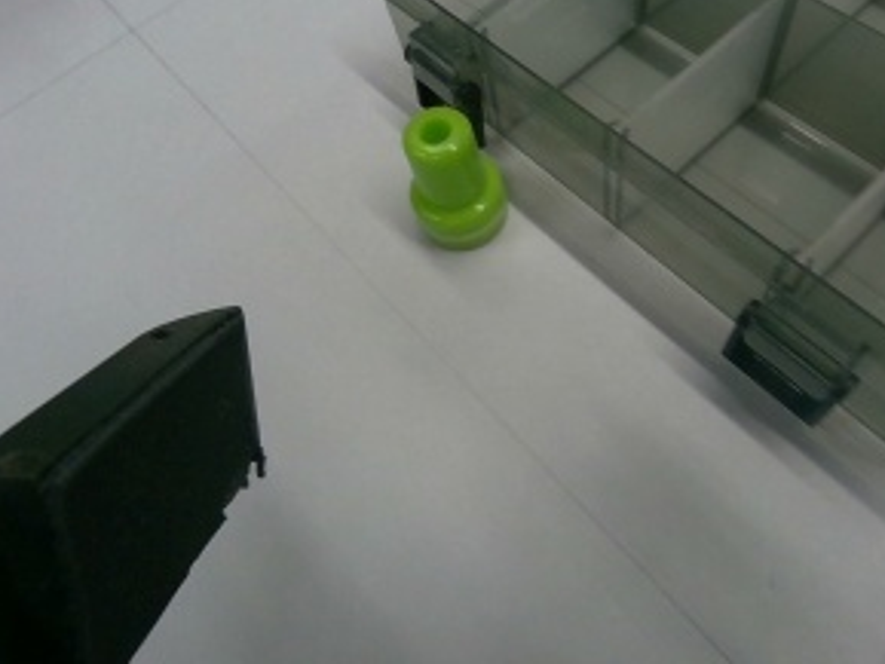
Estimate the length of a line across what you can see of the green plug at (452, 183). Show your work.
True span ≈ 3.9 cm
Endpoints: (418, 114), (482, 243)
Apparent span = √((482 − 418)² + (243 − 114)²) = 144 px
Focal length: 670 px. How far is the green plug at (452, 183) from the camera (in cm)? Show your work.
Depth = focal length × true span / apparent span = 670 × 3.9 / 144 = 18.1 cm
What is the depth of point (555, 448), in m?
0.16
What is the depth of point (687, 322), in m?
0.17
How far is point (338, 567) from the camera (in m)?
0.16
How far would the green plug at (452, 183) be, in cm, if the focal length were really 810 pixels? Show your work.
Depth = focal length × true span / apparent span = 810 × 3.9 / 144 = 21.9 cm
